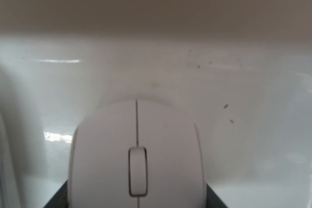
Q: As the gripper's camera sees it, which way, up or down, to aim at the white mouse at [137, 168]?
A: Up
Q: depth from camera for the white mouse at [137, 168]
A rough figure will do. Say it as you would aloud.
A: Seven centimetres
